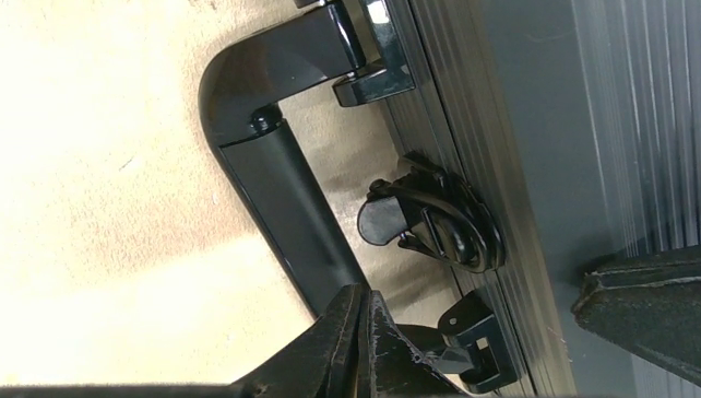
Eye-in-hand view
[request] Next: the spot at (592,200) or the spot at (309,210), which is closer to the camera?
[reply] The spot at (592,200)
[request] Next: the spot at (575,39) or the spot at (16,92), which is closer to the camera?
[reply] The spot at (575,39)
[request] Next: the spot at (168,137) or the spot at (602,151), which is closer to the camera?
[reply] The spot at (602,151)
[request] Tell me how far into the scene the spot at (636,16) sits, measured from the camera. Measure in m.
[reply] Roughly 0.083 m
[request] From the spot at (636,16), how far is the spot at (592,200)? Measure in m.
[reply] Roughly 0.036 m
